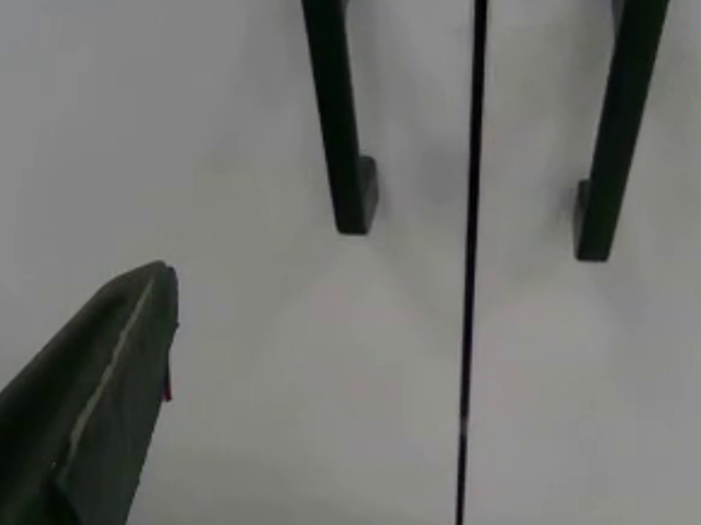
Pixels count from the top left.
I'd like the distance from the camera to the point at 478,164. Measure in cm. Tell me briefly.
Approximately 25.4 centimetres.
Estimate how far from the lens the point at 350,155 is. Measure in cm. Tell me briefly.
22.1 centimetres.
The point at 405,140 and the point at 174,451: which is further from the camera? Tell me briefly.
The point at 174,451, by depth.
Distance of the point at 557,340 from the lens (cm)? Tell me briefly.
That's 30.4 centimetres.
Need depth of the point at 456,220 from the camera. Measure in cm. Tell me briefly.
The point at 456,220 sits about 27.1 centimetres away.
